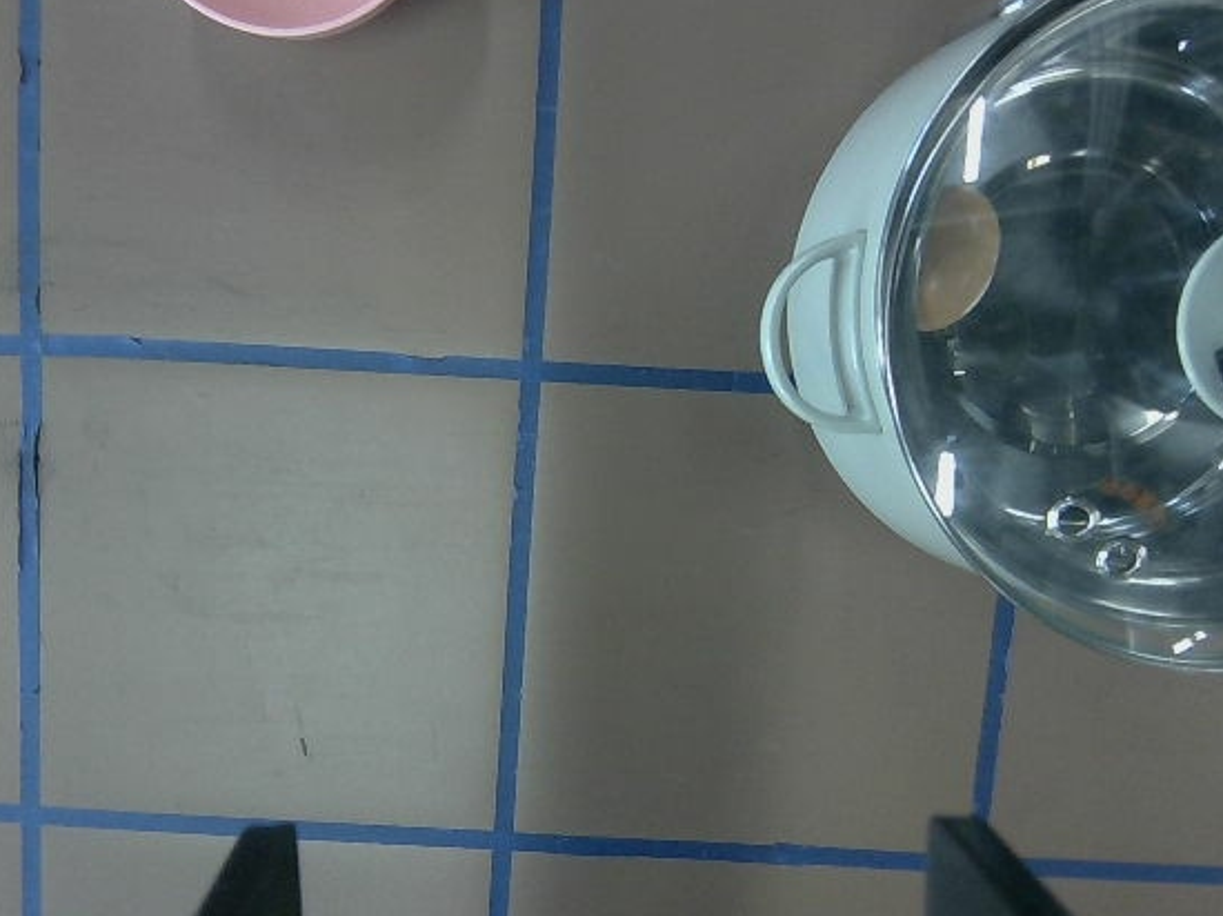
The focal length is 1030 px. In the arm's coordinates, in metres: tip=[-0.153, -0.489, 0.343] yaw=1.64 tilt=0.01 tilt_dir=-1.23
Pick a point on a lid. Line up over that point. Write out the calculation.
Lid: pixel (1055, 325)
Spot straight below the gripper: (558, 515)
Offset right in the image ≈ 0.217 m
Offset up in the image ≈ 0.089 m
Image right, in the arm's axes = (cos(yaw), sin(yaw)) = (cos(1.64), sin(1.64)) = (-0.069, 0.998)
Image up, in the arm's axes = (-sin(yaw), cos(yaw)) = (-0.998, -0.069)
Move = offset right × image right + offset up × image up = 0.217 × (-0.069, 0.998) + 0.089 × (-0.998, -0.069) = (-0.104, 0.210) m
New position = tip + move = (-0.153, -0.489) + (-0.104, 0.210) = (-0.257, -0.279) m
Length of the move = √((-0.104)² + 0.210²) = 0.234 m
Lined up to begin with (within 0.02 m)? 0.234 ≥ 0.02, so no
